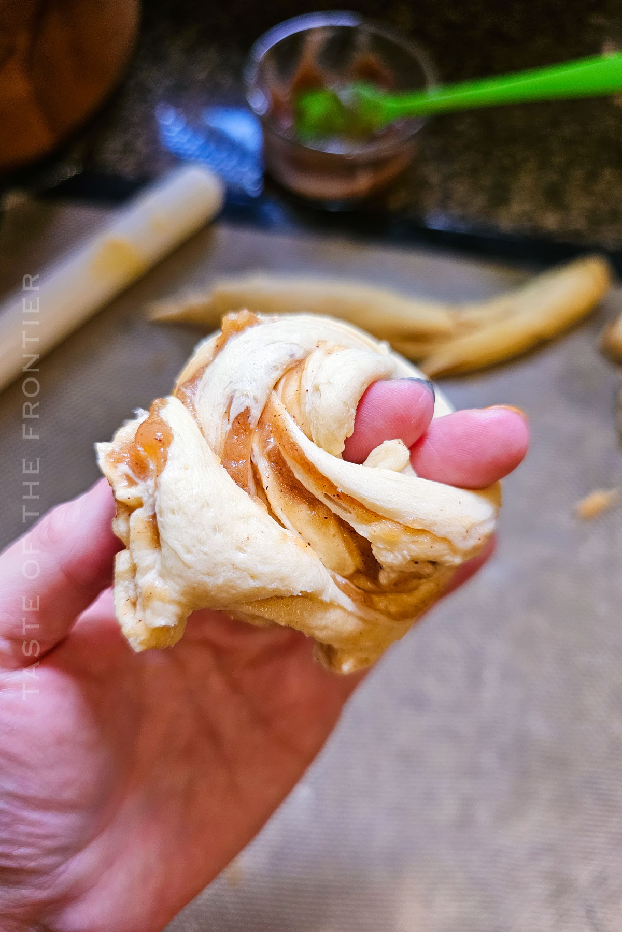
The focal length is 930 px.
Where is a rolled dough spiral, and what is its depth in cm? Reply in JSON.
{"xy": [283, 496], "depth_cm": 21.2}
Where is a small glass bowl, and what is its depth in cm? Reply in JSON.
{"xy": [338, 62], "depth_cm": 39.2}
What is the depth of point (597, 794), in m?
0.308
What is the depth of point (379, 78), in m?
0.386
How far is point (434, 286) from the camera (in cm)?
37.5
